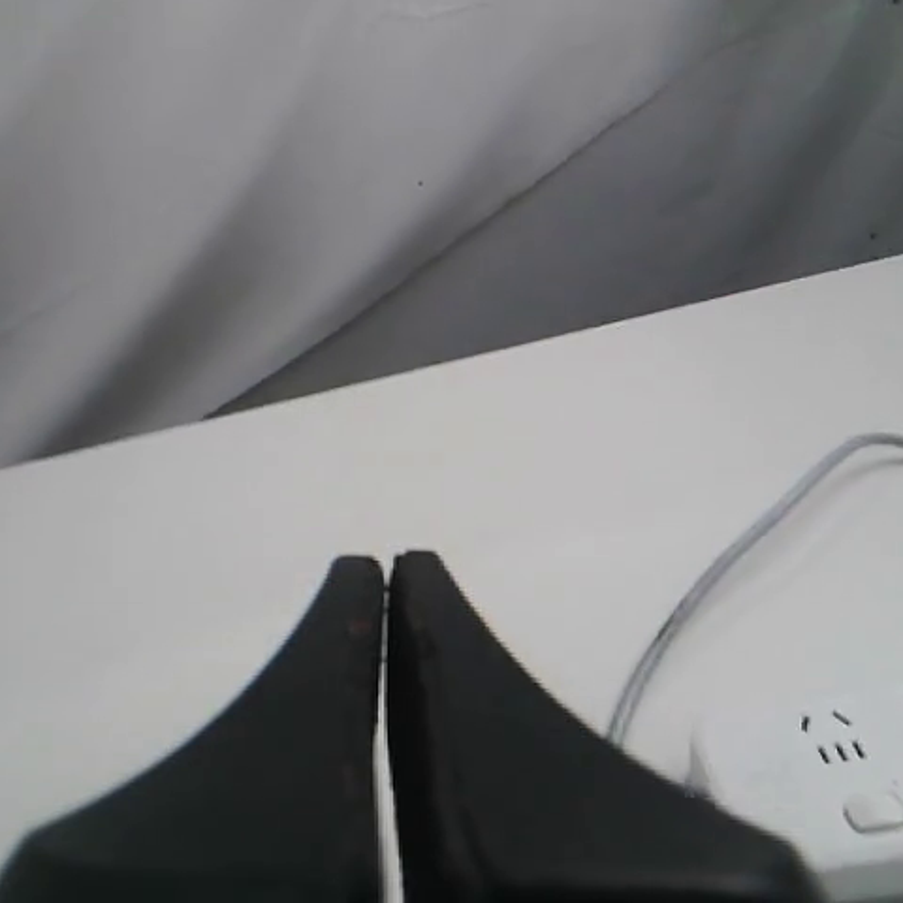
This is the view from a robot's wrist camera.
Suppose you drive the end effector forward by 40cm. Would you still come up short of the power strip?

no

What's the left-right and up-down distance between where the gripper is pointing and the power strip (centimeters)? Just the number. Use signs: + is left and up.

-16.7, -16.4

